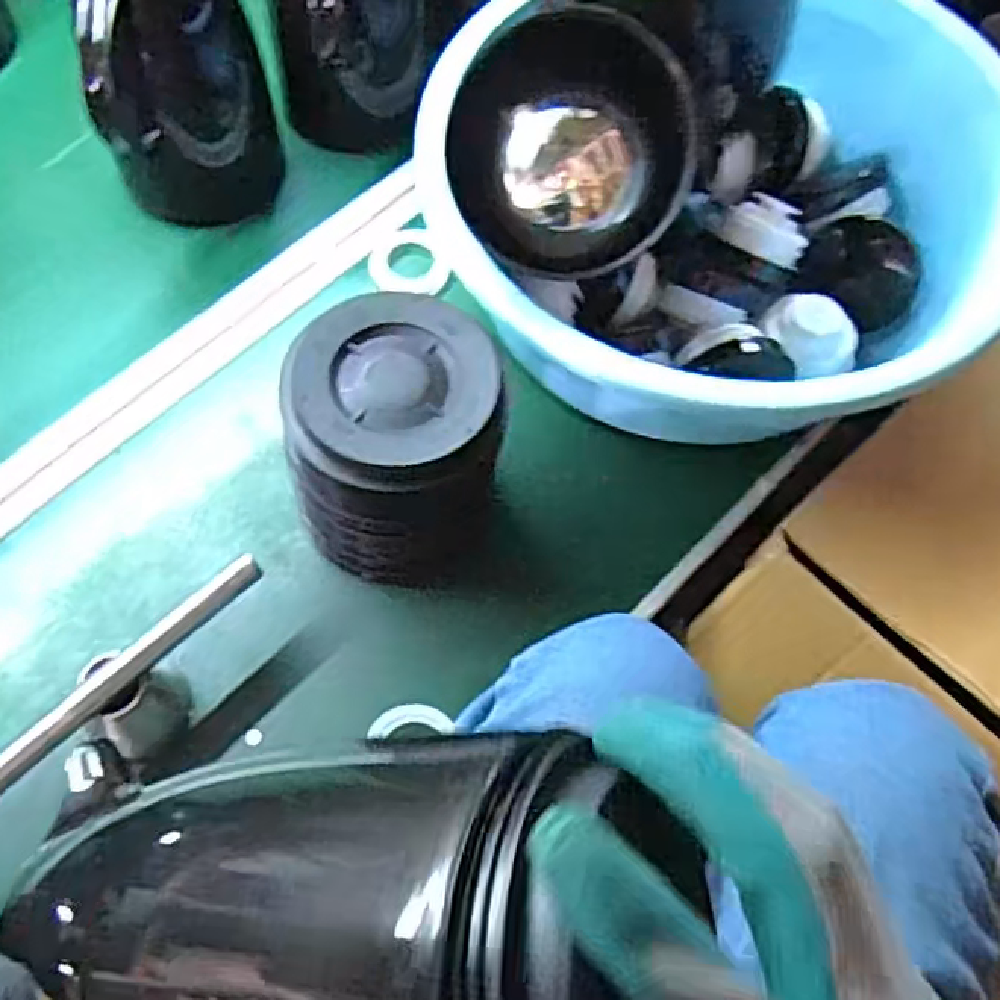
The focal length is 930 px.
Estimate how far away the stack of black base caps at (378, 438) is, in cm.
55.1
